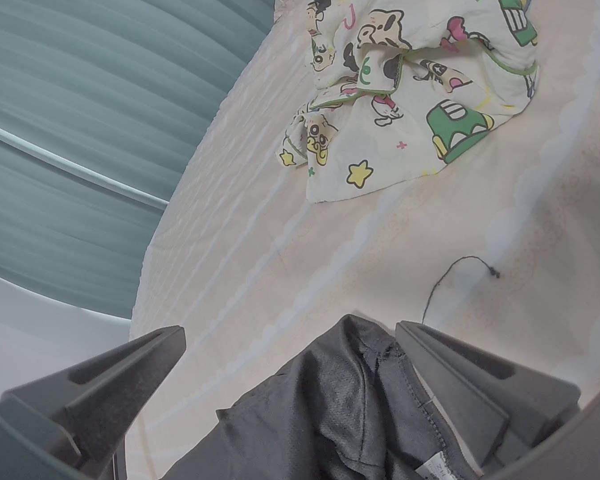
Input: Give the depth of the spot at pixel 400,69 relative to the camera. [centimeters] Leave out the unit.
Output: 14.0
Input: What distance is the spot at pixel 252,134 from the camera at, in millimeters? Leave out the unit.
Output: 434
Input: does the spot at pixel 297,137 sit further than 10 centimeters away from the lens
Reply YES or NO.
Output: YES
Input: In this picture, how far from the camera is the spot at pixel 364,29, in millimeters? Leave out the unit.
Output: 126
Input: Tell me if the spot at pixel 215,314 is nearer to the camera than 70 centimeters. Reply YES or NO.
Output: YES
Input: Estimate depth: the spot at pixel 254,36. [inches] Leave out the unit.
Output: 39.1
